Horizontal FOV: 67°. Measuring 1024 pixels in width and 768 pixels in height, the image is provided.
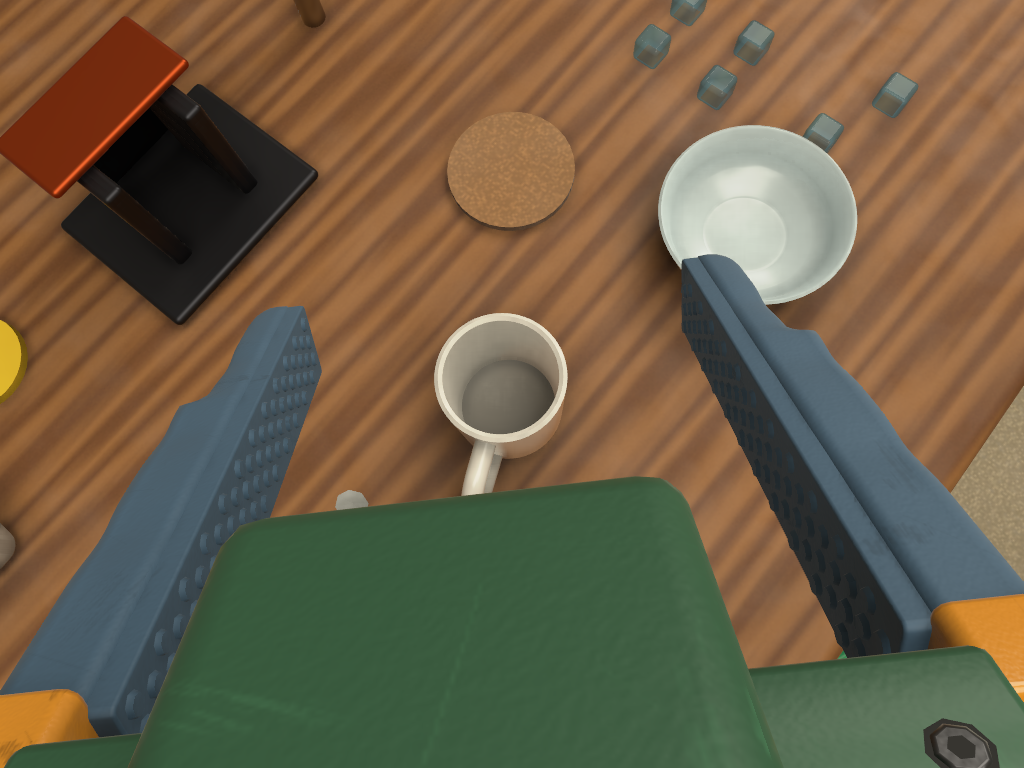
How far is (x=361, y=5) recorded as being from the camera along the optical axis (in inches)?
20.54

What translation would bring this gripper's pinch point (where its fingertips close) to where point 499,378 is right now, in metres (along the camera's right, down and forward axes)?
(-0.004, 0.012, 0.279)

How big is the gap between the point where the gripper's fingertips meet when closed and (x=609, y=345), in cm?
29.3

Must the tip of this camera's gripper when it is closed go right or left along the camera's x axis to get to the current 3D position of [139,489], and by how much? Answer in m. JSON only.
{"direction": "left", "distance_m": 0.051}

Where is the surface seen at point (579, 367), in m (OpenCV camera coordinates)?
(0.040, -0.010, 0.452)

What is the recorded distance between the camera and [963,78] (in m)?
0.484

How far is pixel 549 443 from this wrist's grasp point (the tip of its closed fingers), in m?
0.280

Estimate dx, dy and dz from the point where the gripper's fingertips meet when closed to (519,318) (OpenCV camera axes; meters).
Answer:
(0.007, -0.018, 0.217)

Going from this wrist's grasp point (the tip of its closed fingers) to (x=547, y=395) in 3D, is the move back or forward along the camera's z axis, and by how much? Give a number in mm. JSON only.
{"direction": "forward", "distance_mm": 275}

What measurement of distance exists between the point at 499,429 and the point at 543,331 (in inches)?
3.20

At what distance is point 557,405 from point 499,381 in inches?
3.16

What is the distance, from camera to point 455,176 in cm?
48.1

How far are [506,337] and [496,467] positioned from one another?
0.235ft

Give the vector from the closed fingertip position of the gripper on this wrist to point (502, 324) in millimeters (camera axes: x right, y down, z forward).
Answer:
(-1, -16, 224)

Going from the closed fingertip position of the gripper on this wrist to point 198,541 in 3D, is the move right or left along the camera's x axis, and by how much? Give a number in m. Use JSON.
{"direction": "left", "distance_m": 0.038}

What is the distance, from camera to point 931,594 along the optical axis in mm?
79

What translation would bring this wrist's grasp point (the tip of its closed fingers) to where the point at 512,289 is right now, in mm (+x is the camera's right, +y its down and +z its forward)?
(4, -43, 299)

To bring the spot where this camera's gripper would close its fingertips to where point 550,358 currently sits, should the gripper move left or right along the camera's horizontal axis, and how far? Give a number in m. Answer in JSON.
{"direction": "right", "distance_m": 0.024}

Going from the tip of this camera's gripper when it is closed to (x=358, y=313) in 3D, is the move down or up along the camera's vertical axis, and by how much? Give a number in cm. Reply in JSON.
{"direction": "up", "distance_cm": 2.8}

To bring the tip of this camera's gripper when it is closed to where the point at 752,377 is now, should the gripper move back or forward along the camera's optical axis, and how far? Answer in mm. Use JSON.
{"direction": "back", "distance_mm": 48}
